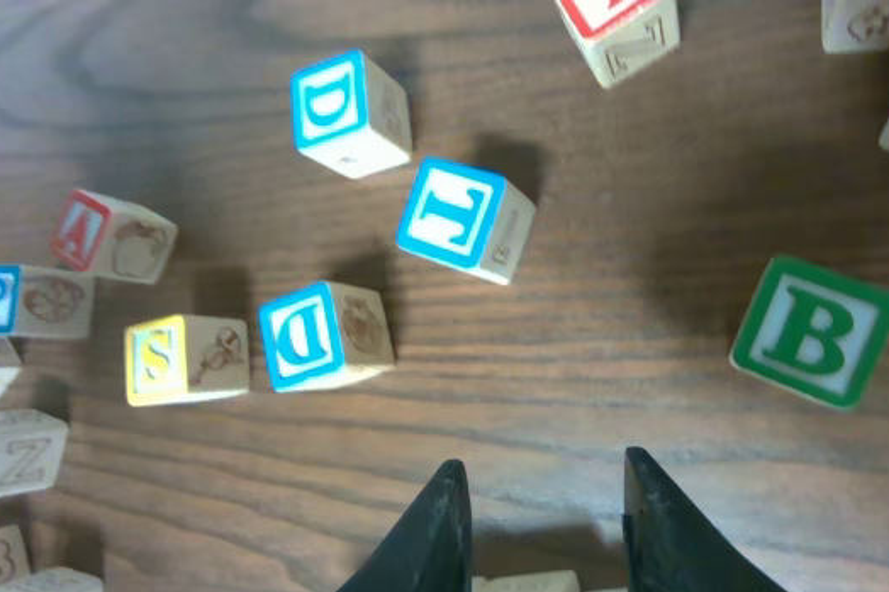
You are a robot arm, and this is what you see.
Do I correct left or right to get aligned with the blue-lettered cube at column 352, row 107? left
State the lateral offset of the yellow block with respect to the gripper tips. left: 5.5 inches
how far forward must the claw go to be level with the yellow block approx. 4.2 inches
How far should the end effector advance along its axis to be level with the blue-lettered cube at column 352, row 107? approx. 4.9 inches
